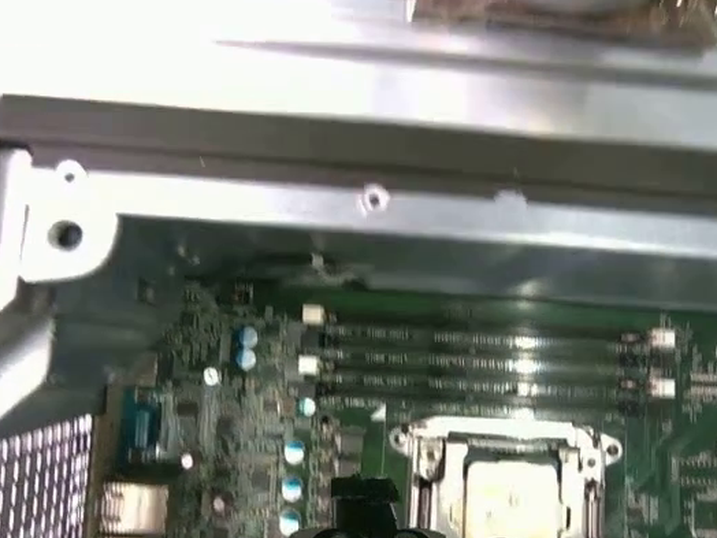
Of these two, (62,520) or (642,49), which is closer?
(62,520)

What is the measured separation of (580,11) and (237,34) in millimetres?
175

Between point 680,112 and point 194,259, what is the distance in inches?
10.26

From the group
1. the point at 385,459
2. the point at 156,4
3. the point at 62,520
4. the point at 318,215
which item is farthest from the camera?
the point at 156,4

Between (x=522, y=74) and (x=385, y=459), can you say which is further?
(x=522, y=74)

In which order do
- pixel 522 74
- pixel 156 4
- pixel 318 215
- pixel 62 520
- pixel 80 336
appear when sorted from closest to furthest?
pixel 318 215 → pixel 80 336 → pixel 62 520 → pixel 156 4 → pixel 522 74

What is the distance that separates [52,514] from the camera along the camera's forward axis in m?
0.159

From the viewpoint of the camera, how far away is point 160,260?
6.23 inches

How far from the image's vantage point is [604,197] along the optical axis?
0.315 feet

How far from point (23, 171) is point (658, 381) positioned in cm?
23.9

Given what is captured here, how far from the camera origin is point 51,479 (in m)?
0.157

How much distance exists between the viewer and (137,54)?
10.18 inches

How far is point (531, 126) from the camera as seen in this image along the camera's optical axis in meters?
0.285

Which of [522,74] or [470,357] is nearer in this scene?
[470,357]

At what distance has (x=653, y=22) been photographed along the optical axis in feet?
0.950

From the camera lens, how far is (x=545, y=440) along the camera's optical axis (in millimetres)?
236

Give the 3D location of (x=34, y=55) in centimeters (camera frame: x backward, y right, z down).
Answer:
(-25.3, -15.4, -10.2)

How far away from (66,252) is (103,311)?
0.040 meters

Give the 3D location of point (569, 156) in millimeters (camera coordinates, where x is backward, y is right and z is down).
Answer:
(-95, 36, -19)

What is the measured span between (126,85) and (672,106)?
276 millimetres

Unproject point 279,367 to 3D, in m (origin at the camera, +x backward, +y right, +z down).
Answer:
(-0.233, -0.034, 0.043)

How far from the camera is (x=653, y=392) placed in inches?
9.09

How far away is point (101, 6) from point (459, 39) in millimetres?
179
